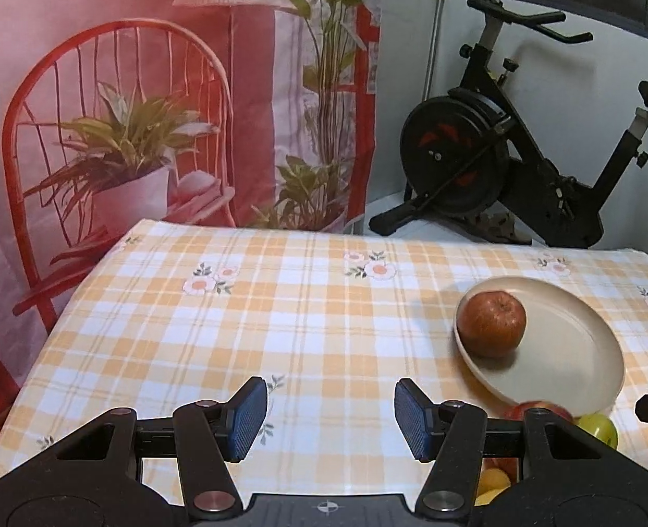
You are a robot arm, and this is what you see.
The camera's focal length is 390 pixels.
As for the spot at (x=405, y=50) and the spot at (x=1, y=393), the farther away is the spot at (x=405, y=50).
Relative to the camera, the spot at (x=487, y=239) sits at a depth of 1.46 m.
From the camera's viewpoint, the farther of the spot at (x=469, y=22) and the spot at (x=453, y=311) is the spot at (x=469, y=22).
The depth of the spot at (x=402, y=164) is 1.59 m.
